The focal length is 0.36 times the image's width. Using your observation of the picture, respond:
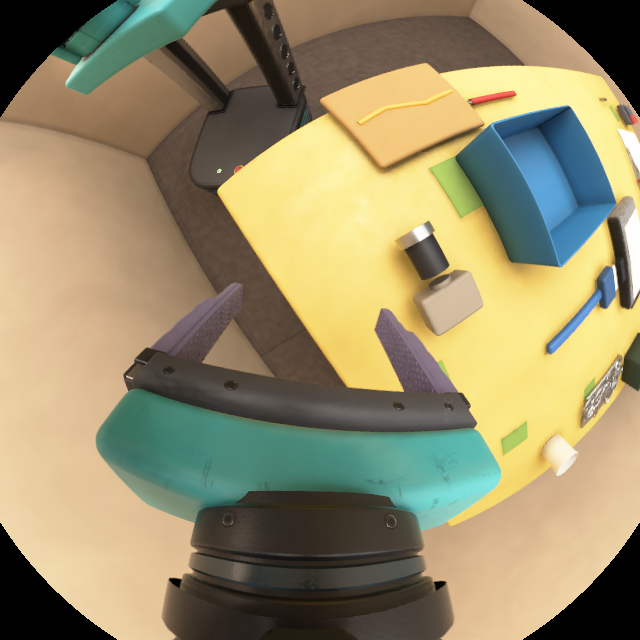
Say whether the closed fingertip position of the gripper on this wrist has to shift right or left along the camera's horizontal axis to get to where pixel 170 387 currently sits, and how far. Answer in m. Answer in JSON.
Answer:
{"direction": "left", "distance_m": 0.039}

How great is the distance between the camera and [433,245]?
25.7cm

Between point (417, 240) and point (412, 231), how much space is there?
0.013 metres

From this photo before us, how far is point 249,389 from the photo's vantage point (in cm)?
6.9

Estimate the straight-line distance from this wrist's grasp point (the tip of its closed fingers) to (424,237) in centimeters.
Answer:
17.1

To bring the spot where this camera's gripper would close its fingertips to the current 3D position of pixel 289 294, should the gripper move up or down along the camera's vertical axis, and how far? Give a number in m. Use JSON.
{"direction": "up", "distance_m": 0.031}

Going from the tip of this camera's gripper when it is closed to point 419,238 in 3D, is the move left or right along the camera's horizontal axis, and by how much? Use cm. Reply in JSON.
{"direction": "right", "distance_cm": 13.2}

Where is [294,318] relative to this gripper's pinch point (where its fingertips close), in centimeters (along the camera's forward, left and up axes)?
(93.3, 12.0, -0.4)

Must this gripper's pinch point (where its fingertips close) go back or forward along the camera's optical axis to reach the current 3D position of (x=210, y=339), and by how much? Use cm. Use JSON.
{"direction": "back", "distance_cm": 7.4}

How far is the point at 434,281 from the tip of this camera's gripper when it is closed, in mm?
200

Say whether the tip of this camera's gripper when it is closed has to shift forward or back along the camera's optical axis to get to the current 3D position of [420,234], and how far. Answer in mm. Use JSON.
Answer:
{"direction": "forward", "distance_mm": 42}

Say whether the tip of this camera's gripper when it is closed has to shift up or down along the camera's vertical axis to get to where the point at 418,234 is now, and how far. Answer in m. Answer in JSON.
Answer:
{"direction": "up", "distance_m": 0.094}

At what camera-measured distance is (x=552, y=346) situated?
312 mm

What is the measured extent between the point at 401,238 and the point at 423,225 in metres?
0.034

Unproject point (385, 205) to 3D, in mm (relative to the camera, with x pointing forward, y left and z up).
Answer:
(320, -104, 181)

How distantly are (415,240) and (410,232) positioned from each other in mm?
12

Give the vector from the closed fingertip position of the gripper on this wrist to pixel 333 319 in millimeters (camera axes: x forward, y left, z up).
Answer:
(169, -31, -11)

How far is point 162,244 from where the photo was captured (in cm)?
89.7

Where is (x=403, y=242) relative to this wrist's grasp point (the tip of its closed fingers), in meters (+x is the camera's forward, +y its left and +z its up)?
(0.059, -0.115, 0.088)

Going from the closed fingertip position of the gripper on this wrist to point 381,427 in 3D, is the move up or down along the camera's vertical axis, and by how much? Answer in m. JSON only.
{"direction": "down", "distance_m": 0.045}
